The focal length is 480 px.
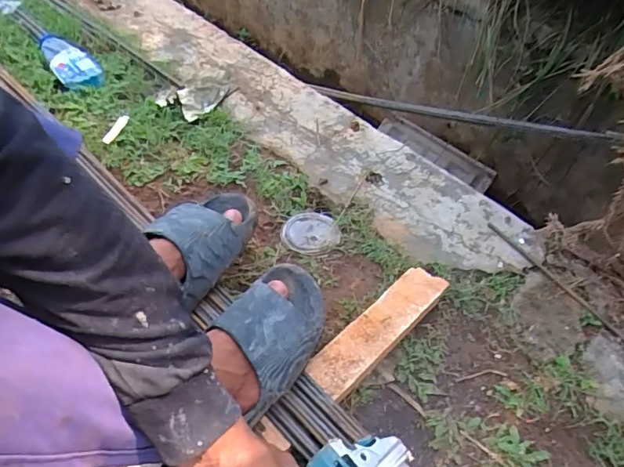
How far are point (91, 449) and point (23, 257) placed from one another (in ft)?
0.41

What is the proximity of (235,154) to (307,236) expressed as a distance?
0.21m

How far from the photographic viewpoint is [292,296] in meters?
0.57

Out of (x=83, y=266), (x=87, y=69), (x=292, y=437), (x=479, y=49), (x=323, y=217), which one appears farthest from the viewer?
(x=479, y=49)

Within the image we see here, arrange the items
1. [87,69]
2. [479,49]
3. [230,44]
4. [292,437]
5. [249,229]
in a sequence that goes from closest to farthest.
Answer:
[292,437] → [249,229] → [87,69] → [230,44] → [479,49]

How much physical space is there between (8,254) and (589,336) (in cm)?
66.6

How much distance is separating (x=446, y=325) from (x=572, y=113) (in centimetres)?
74.3

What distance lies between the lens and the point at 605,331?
63.9cm

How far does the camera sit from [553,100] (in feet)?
3.66

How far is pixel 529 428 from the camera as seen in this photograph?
566 millimetres

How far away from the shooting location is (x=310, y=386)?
538mm

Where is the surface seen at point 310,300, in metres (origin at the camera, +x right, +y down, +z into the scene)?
(-0.002, 0.080, 0.569)

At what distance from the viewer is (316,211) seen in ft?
2.54

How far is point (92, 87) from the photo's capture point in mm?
928

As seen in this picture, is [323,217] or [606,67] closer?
[606,67]

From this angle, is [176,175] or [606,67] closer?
[606,67]

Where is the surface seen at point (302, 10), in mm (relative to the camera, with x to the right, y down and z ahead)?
(-32, -785, 1680)

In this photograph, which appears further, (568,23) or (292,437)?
(568,23)

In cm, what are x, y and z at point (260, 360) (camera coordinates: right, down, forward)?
(-5.2, 13.0, 48.6)

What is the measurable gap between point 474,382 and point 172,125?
65.1 cm

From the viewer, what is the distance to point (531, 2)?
1138mm

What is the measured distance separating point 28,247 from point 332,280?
477mm

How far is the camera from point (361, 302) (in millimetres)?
663
